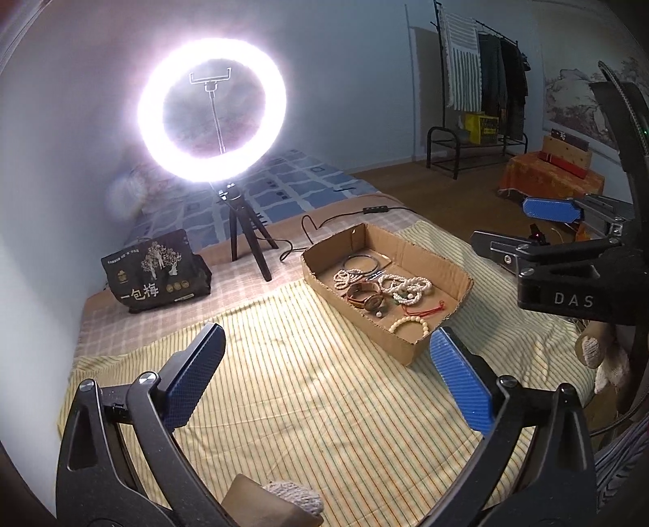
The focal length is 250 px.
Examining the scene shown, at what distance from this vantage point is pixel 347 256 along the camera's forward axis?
509 mm

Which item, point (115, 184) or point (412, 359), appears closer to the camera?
point (412, 359)

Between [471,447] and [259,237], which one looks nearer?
[471,447]

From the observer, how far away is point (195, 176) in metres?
0.382

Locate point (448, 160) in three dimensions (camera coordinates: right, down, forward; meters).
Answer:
(1.145, -0.886, 2.008)

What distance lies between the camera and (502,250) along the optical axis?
0.120 meters

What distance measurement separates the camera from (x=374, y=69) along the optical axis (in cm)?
152.3

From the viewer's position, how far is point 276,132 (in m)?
0.411

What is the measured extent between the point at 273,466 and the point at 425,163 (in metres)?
2.311

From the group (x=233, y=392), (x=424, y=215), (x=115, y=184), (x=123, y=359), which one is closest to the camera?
(x=233, y=392)

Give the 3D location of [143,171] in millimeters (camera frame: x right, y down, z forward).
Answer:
(-820, -380, 862)

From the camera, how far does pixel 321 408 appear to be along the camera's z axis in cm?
27.5

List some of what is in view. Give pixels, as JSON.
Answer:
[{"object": "brown watch", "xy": [365, 295]}, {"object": "cream bead bracelet", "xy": [410, 325]}, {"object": "shallow cardboard box", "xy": [458, 294]}]

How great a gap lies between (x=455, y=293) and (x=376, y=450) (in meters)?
0.278

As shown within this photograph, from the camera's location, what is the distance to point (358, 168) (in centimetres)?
195.0

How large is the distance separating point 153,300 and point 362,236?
46.7 cm

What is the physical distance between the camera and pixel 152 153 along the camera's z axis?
31.6 centimetres

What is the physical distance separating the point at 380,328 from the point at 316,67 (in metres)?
1.786
